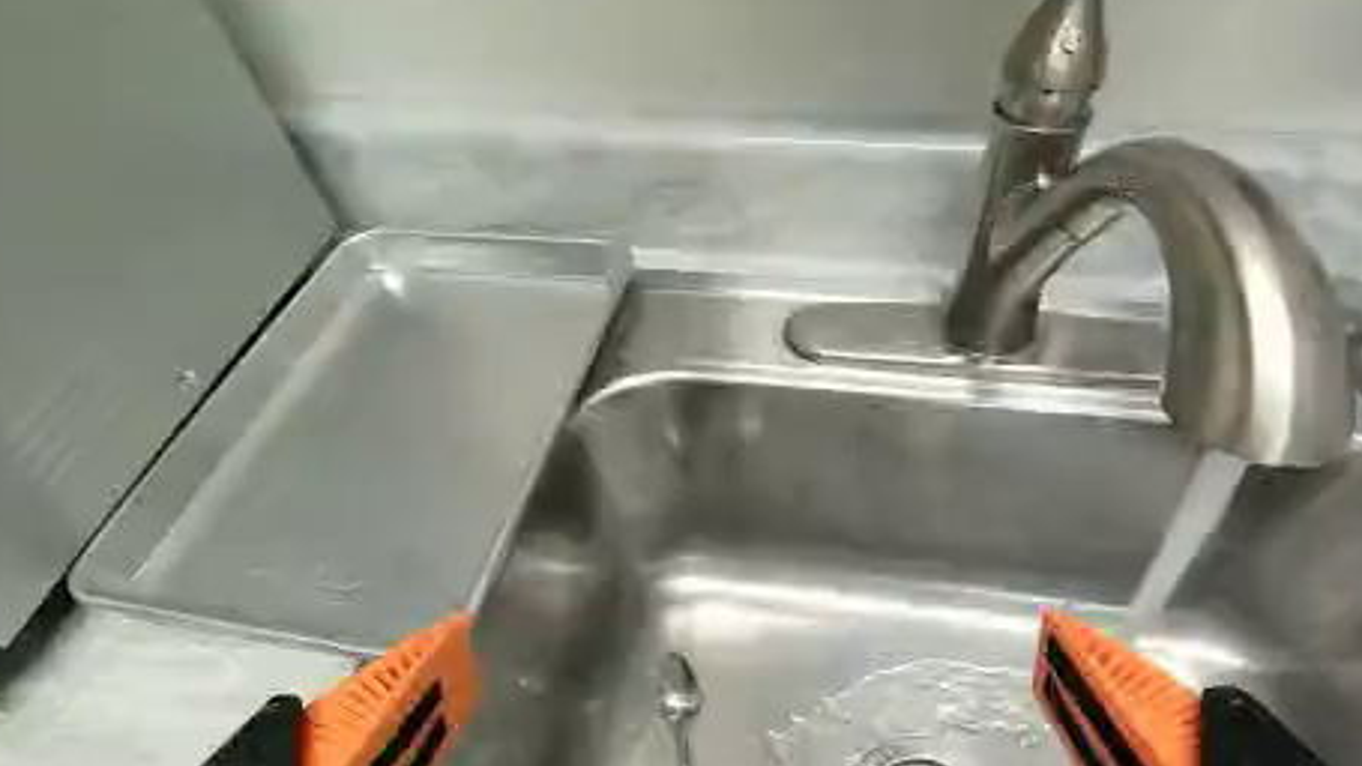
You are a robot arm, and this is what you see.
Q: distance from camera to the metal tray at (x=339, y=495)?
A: about 43.3cm
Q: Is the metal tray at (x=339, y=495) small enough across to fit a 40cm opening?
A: yes
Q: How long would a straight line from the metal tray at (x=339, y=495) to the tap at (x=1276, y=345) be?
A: about 46.5cm
